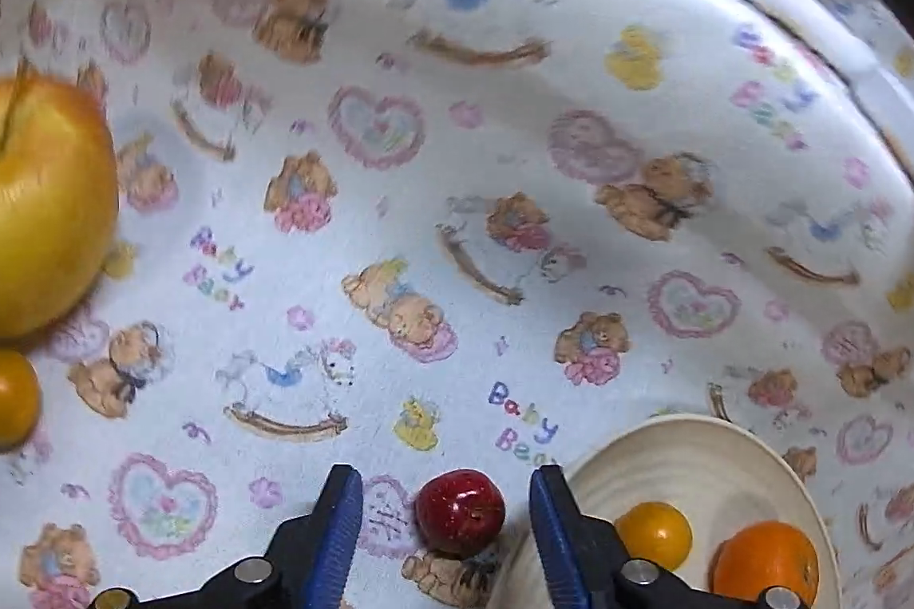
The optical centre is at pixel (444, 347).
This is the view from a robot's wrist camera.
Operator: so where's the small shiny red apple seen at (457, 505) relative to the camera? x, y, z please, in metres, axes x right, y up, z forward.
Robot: (0.003, -0.046, 0.140)
